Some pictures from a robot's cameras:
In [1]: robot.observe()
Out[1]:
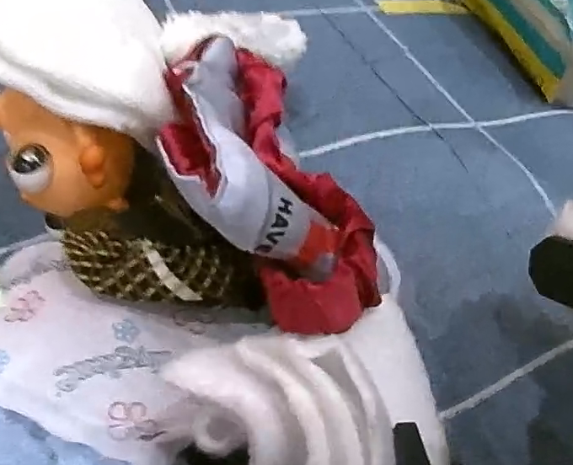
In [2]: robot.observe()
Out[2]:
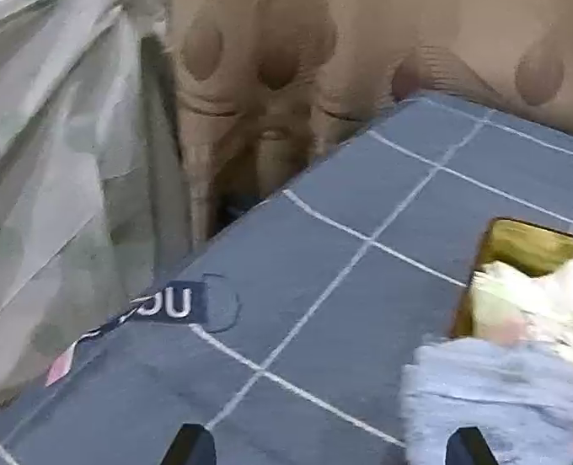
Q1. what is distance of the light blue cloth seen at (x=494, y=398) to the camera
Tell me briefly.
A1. Approximately 161mm.

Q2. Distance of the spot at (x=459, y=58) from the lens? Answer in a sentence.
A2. The camera is 531mm from the spot at (x=459, y=58).

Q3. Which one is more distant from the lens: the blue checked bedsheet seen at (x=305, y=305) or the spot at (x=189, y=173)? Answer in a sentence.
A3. The spot at (x=189, y=173) is the more distant one.

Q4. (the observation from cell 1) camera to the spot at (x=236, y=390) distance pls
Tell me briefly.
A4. Roughly 110mm.

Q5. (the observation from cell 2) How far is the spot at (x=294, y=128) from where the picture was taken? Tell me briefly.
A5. Around 737mm.

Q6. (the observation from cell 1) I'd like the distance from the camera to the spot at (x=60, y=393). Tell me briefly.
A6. Close to 119mm.

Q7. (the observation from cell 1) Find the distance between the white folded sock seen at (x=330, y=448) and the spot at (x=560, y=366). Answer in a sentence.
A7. That's roughly 121mm.

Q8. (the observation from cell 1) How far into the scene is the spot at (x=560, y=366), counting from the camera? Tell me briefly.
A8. Around 176mm.

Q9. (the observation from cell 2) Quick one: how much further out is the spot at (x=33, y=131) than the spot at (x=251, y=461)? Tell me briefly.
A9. 361mm more distance.

